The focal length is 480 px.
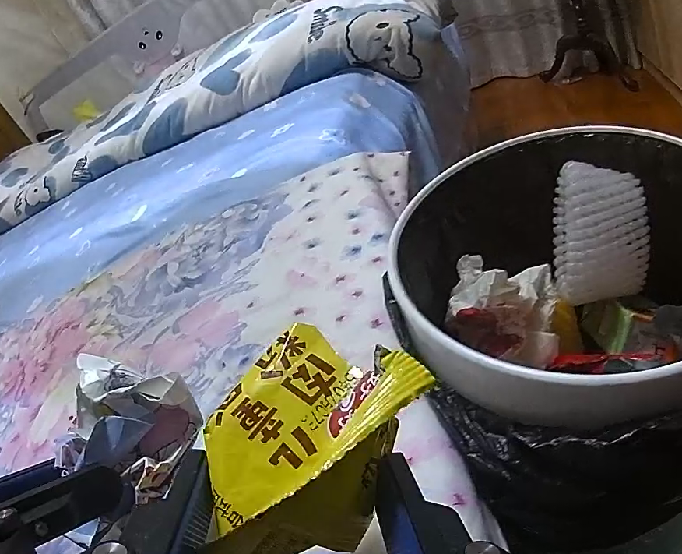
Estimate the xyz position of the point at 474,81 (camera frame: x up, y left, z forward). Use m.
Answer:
(0.965, -0.663, 2.157)

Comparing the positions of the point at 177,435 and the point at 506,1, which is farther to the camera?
the point at 506,1

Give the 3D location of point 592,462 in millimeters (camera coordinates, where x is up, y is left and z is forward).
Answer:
(-60, -89, 140)

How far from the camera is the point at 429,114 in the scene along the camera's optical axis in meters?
0.887

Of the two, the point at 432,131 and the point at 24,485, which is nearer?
the point at 24,485

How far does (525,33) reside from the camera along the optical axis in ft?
6.423

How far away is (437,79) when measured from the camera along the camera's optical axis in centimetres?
101.1

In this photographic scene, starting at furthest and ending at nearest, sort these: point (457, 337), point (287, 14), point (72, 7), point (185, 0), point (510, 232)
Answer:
point (72, 7), point (185, 0), point (287, 14), point (510, 232), point (457, 337)

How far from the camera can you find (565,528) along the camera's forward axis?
159 mm

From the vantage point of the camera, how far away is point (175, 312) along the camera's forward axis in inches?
13.82

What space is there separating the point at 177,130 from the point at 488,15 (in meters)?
1.647

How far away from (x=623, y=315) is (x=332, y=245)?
7.66 inches

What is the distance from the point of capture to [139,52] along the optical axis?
5.639 feet

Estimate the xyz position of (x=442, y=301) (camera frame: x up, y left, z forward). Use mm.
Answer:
(-13, -57, 267)

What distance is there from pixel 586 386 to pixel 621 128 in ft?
0.638

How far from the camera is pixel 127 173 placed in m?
1.148

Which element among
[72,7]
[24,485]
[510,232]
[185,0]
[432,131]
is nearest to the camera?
[24,485]

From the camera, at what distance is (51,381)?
1.171 feet

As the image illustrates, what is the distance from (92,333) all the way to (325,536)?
36.3 centimetres

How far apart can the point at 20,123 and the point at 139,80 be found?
941 millimetres

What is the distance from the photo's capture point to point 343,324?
263 millimetres

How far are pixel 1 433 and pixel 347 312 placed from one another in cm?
32.9
